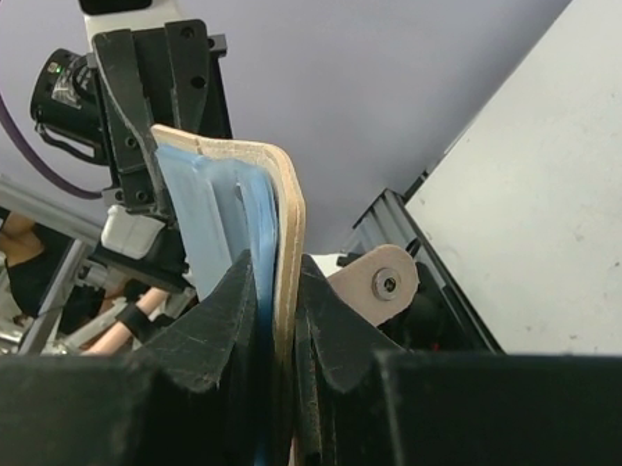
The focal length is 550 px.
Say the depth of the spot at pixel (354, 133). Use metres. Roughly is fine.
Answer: 0.84
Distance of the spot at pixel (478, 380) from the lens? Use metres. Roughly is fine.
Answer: 0.03
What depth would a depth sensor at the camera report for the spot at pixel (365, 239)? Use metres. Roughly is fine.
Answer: 0.90
